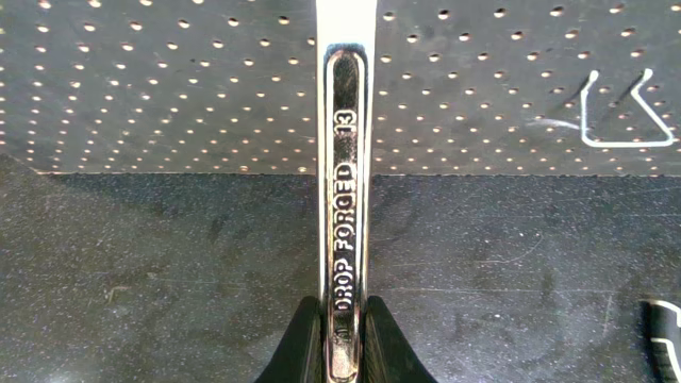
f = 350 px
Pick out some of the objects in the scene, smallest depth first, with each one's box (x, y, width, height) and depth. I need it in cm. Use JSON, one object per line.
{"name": "white metal hook", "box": [580, 68, 95, 80], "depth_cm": 18.9}
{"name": "black pegboard", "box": [0, 0, 681, 174], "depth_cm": 20.6}

